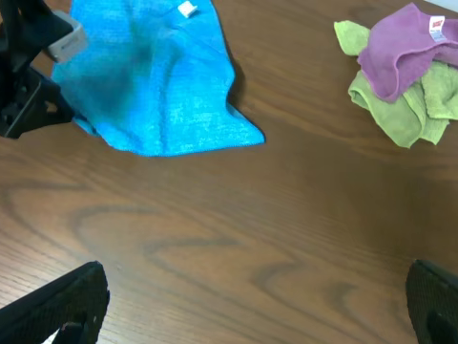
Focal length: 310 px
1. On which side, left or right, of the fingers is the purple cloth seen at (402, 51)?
right
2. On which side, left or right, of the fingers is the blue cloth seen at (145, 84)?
left
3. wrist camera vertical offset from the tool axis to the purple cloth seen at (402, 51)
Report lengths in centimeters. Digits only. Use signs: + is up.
4.6
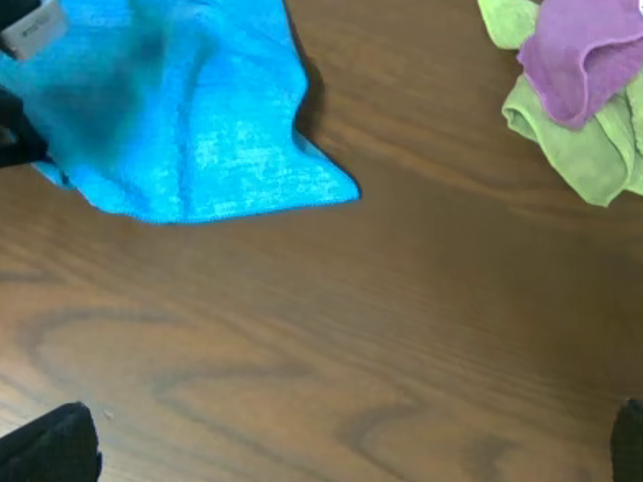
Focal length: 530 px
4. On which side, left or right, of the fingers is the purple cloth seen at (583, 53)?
right
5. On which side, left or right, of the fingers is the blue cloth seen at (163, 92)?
left
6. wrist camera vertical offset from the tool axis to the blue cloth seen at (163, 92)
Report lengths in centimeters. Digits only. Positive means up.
0.5
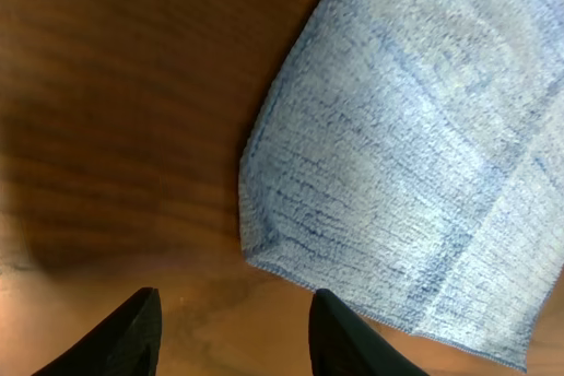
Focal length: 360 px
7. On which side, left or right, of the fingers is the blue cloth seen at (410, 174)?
right
